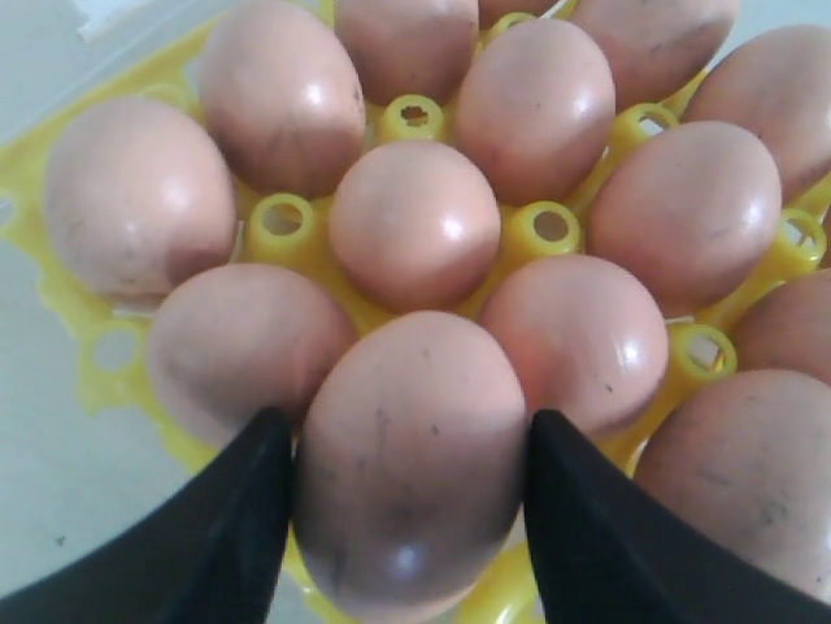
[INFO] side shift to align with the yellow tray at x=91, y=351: 7.3cm to the left
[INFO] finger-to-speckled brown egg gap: 2.2cm
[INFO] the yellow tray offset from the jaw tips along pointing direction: 3.3cm
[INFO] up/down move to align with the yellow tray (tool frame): 0.6cm up
